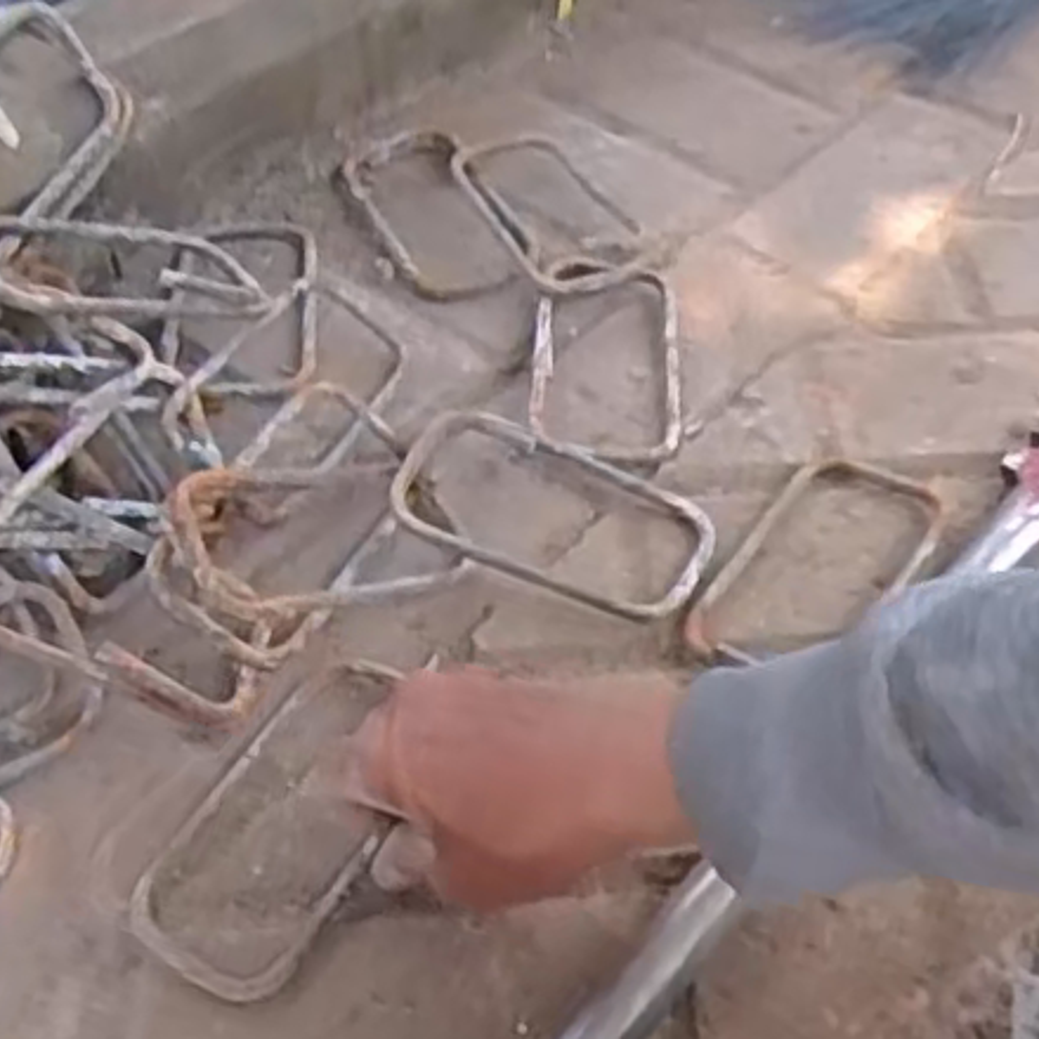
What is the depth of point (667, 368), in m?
0.705
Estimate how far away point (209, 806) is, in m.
0.535
